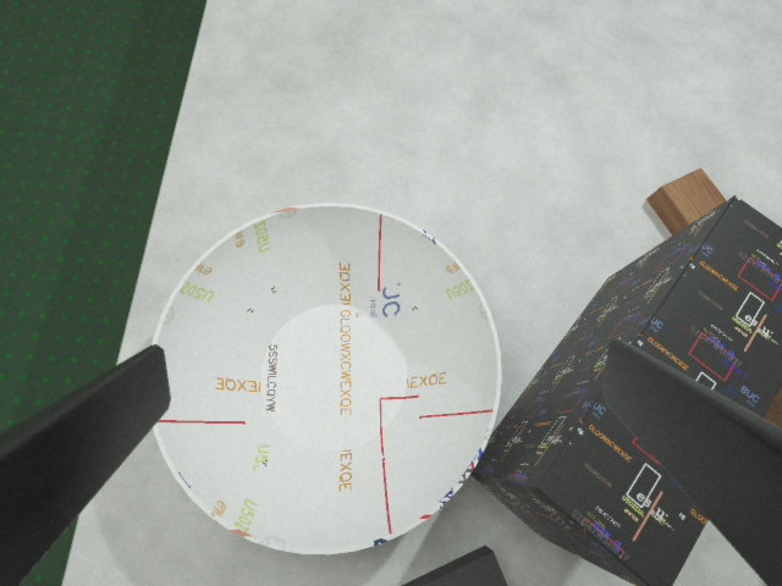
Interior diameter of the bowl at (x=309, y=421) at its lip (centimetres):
20.4cm
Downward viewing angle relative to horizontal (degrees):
72°
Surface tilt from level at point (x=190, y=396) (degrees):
57°
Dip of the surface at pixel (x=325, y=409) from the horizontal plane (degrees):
0°
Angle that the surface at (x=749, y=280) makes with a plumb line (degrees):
90°
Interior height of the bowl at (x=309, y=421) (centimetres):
6.8cm
